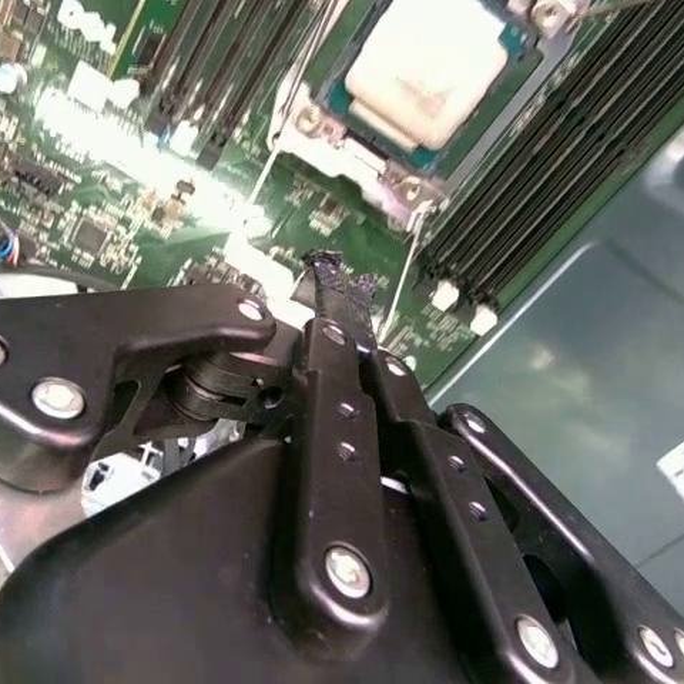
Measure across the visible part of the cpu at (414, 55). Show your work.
Physical size: about 4.4 cm
Opposite edges: (375, 28), (480, 102)
Apparent size = sqrt((480 - 375)^2 + (102 - 28)^2) = 128 px
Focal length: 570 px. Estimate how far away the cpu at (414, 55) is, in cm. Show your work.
Distance from the camera = focal length * physical size / apparent size = 570 * 4.4 / 128 = 19.6 cm
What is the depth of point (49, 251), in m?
0.23
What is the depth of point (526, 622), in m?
0.07
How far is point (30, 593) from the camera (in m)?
0.05
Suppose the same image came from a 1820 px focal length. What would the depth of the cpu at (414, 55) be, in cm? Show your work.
Distance from the camera = focal length * physical size / apparent size = 1820 * 4.4 / 128 = 62.6 cm
